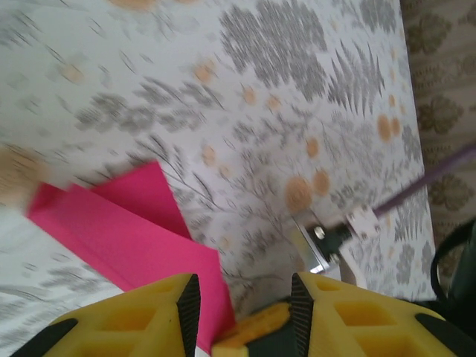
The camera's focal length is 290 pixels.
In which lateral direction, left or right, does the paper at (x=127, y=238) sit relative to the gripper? Left, I think.
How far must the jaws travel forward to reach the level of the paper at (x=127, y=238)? Still 6.6 cm.
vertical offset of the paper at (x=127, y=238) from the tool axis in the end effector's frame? You'd move 3.2 cm down.
